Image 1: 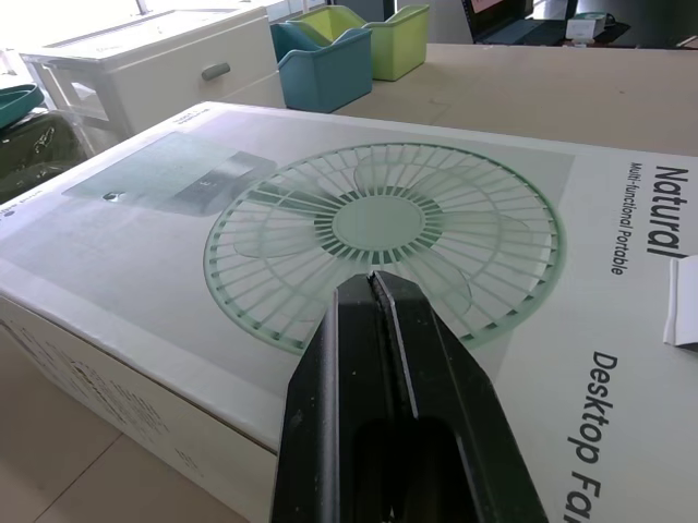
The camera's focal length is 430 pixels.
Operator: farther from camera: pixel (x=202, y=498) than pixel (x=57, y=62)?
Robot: no
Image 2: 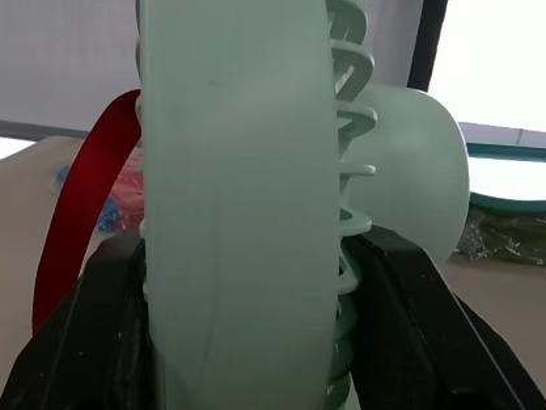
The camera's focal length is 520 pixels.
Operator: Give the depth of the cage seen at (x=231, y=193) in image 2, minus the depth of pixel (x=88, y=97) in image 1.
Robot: -248 millimeters
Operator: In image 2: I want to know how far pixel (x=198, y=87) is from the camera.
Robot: approx. 62 millimeters
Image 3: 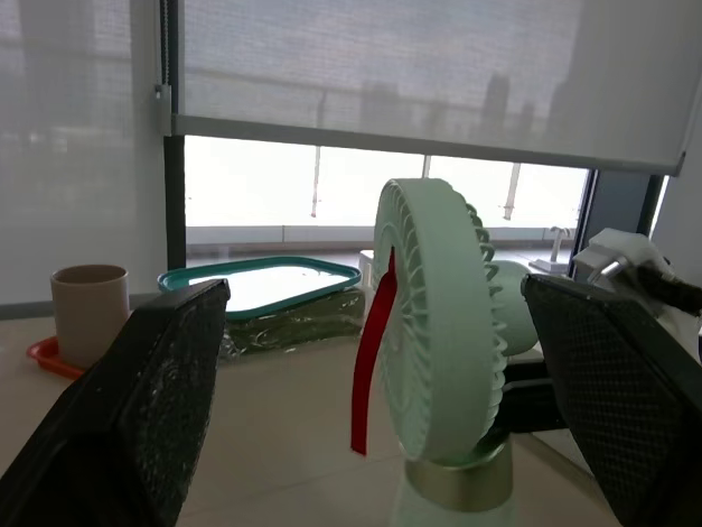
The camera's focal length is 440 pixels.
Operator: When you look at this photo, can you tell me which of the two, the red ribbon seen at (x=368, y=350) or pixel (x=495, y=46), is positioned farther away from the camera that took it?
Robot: pixel (x=495, y=46)
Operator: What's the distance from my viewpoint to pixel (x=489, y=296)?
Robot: approx. 139 millimeters
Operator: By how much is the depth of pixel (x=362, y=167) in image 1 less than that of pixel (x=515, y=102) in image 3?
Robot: 786 millimeters
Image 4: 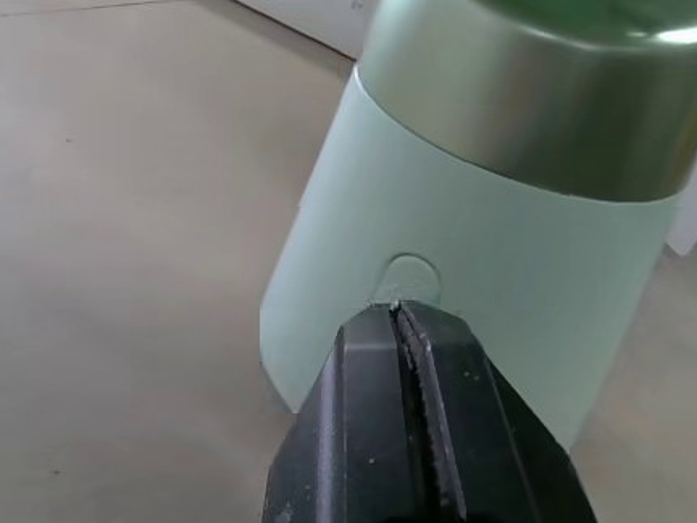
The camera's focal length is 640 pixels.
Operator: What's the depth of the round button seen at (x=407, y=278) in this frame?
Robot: approx. 108 millimeters
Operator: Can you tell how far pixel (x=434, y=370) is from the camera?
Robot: approx. 73 millimeters
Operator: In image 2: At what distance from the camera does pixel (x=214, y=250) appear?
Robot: approx. 62 millimeters
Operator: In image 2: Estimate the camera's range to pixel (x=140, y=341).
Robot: approx. 67 millimeters
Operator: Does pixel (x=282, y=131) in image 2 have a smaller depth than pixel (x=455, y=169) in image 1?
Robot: yes
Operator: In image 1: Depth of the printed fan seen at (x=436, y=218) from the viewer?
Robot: approx. 136 millimeters
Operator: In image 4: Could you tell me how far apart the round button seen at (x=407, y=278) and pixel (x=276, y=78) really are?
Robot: approx. 176 millimeters
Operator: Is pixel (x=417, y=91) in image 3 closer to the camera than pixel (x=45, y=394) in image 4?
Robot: no
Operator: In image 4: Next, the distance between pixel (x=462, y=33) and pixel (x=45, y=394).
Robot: approx. 95 millimeters
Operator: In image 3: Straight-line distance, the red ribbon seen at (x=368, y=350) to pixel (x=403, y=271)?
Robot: approx. 44 millimeters
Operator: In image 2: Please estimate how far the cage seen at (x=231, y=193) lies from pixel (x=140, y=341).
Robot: approx. 24 millimeters
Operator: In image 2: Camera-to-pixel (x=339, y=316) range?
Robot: approx. 78 millimeters
